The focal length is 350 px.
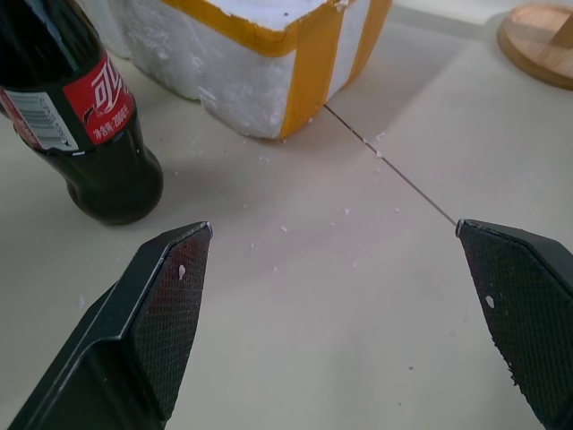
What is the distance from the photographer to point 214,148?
0.272 metres

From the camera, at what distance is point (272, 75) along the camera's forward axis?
0.659 feet

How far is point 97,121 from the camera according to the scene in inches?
6.30

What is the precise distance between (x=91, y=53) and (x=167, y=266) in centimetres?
12.2

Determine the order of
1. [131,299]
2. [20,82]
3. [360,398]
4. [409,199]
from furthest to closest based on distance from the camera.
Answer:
[409,199] > [360,398] > [20,82] > [131,299]

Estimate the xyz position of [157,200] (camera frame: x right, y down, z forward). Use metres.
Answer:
(-0.083, -0.009, 0.231)

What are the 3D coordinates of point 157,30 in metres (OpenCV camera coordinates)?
(-0.085, -0.124, 0.235)

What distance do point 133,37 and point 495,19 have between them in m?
0.396

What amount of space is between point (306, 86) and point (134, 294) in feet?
0.670

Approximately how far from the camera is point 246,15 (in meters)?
0.180

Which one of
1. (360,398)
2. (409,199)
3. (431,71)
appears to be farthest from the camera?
(431,71)

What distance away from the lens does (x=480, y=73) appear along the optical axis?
0.352 meters

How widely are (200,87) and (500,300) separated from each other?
0.231 meters

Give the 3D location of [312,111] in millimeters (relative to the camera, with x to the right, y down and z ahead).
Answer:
(22, -79, 272)

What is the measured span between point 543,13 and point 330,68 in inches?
13.10

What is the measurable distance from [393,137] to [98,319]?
0.278m

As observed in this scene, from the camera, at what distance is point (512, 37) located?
36.9 centimetres

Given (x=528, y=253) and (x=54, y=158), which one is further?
(x=54, y=158)

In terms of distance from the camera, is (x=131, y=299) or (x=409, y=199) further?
(x=409, y=199)

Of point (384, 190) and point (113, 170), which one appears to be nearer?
point (113, 170)

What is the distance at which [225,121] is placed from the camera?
26.5 cm

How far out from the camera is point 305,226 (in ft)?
0.803

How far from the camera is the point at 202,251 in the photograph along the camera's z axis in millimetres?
95
